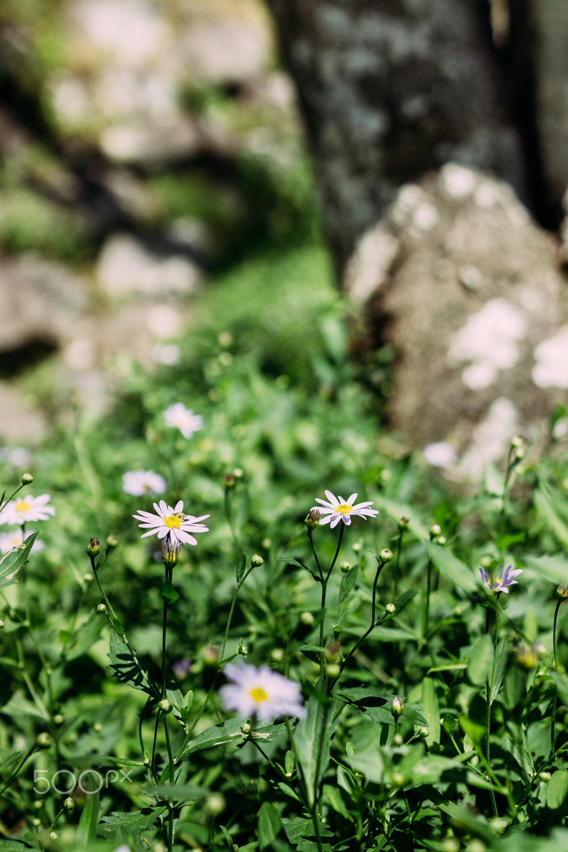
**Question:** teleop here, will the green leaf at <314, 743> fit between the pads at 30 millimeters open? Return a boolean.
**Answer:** True

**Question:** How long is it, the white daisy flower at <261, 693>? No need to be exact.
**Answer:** Around 29 millimeters

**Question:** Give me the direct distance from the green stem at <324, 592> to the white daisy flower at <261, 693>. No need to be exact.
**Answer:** Around 50 millimeters

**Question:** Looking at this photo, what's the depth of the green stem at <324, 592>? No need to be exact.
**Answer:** Around 289 millimeters

